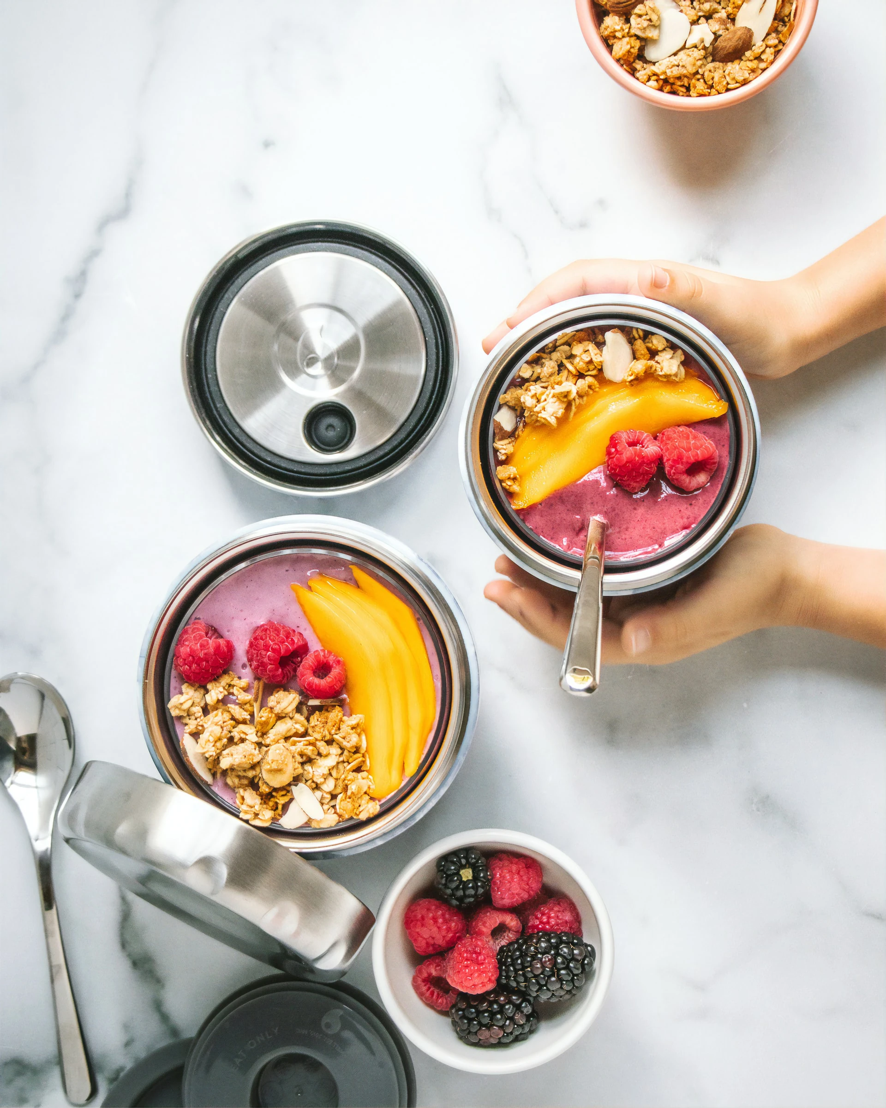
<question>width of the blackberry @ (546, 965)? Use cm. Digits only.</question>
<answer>2.5</answer>
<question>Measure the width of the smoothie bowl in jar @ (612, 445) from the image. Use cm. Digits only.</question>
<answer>10.5</answer>
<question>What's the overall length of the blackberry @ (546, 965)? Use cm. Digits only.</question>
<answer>3.5</answer>
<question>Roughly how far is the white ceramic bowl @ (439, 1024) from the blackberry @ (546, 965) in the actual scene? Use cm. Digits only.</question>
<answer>5.5</answer>
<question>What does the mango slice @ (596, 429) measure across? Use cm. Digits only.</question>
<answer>2.2</answer>
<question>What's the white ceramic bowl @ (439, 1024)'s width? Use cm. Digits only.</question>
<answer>8.9</answer>
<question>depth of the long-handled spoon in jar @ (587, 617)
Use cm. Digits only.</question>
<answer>33.1</answer>
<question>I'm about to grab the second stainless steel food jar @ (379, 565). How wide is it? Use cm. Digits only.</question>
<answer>11.6</answer>
